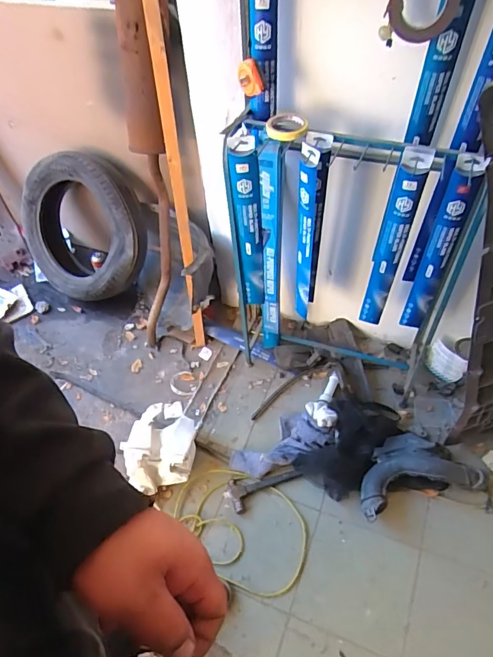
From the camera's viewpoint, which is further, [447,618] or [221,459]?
[221,459]

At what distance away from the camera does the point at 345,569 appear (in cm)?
118.4

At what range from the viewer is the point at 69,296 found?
184.9 centimetres

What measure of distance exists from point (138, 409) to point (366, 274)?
0.931 meters

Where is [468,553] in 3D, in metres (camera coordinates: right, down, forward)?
(0.640, 0.647, 1.196)

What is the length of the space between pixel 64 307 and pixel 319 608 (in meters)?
1.480

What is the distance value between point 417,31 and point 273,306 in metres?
0.805

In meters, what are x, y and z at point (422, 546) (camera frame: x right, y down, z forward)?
(0.508, 0.628, 1.199)

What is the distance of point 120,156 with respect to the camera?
1.632 meters

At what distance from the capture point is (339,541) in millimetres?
1237

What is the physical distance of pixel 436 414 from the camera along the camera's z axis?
1464 millimetres

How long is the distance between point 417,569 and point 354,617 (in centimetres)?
22.0

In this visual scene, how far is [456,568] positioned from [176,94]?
1655mm

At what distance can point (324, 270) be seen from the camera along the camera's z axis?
60.49 inches

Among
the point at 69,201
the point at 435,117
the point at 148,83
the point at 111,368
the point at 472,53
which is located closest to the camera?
the point at 472,53

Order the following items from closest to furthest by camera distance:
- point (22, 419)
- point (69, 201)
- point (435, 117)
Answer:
point (22, 419), point (435, 117), point (69, 201)

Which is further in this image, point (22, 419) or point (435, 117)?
point (435, 117)

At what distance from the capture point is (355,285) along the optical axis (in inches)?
60.46

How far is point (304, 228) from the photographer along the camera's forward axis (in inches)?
44.15

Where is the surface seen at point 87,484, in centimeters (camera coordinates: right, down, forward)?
(-10.4, 10.3, 27.4)

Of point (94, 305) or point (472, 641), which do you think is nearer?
point (472, 641)

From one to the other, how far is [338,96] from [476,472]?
3.700 ft

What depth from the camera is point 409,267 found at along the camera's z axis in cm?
135.0
